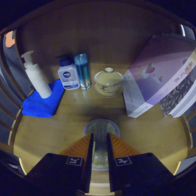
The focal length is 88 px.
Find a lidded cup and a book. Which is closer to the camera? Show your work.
Lidded cup: pixel (109, 78), depth: about 22.0 cm
Book: pixel (158, 73), depth: about 13.6 cm
Comparison: 13.6 < 22.0
Answer: book
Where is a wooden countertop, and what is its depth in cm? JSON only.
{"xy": [46, 130], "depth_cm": 17.8}
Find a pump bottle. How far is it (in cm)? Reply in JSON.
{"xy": [68, 74], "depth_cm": 23.0}
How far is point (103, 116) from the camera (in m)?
0.213
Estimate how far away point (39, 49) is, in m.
0.178
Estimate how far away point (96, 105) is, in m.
0.238
